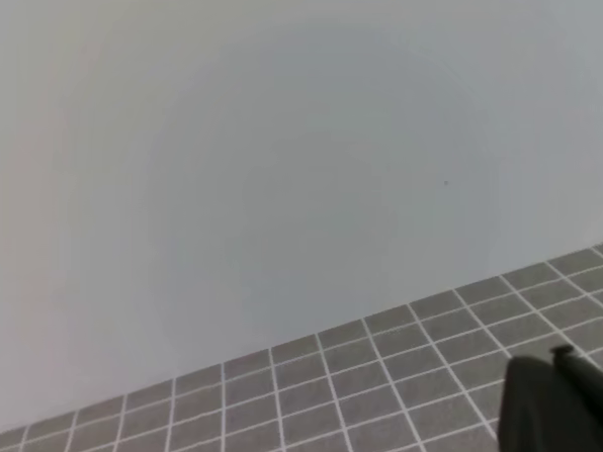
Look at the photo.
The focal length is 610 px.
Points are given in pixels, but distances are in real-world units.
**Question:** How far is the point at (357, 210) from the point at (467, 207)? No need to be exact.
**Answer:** 11cm.

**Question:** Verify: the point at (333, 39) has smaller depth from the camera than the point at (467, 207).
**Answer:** Yes.

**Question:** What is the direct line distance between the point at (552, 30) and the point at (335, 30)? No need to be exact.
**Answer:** 19cm.

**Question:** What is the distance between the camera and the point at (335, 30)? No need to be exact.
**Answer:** 51cm.

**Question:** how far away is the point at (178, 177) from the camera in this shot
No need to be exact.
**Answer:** 54cm.

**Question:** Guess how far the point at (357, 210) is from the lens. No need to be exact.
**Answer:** 58cm.

